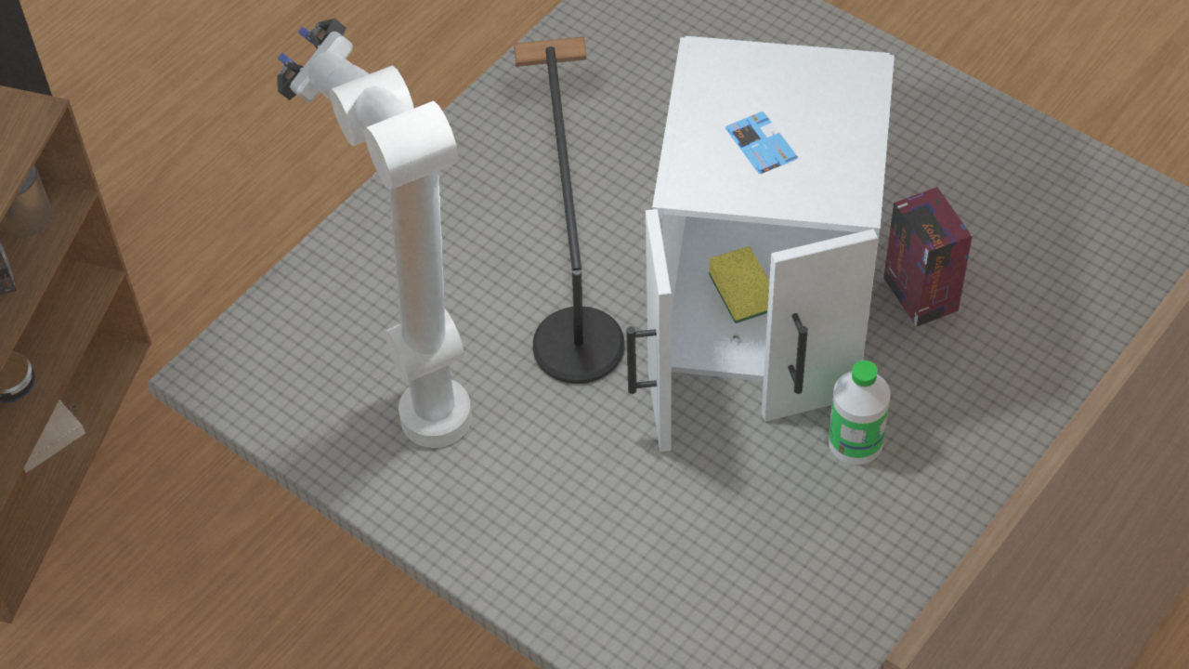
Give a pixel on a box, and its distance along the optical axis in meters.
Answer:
[927,255], 2.616 meters

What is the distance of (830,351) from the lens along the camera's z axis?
2567 mm

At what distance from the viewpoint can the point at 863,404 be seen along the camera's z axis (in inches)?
99.31

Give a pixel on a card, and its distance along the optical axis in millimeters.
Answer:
(761, 142), 2495 millimeters

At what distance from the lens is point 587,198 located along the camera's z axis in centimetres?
288.3

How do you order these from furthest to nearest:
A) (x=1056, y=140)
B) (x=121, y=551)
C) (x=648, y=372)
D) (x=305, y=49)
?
1. (x=305, y=49)
2. (x=121, y=551)
3. (x=1056, y=140)
4. (x=648, y=372)

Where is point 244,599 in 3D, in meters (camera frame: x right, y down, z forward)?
(-0.581, 0.440, 3.476)

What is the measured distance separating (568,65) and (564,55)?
40.0cm

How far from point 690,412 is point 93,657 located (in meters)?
1.279

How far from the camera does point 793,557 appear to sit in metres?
2.539

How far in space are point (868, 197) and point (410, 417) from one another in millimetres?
641

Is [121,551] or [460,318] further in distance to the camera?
[121,551]

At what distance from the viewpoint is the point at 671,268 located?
266.8 centimetres

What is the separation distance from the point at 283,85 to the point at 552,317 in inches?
19.04

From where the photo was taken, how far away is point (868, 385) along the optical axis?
2.509 m

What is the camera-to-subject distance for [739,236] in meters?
2.821

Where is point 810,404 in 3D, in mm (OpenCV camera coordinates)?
(273, 89, 2650)

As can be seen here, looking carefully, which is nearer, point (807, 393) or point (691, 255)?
point (807, 393)

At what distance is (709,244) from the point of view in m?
2.814
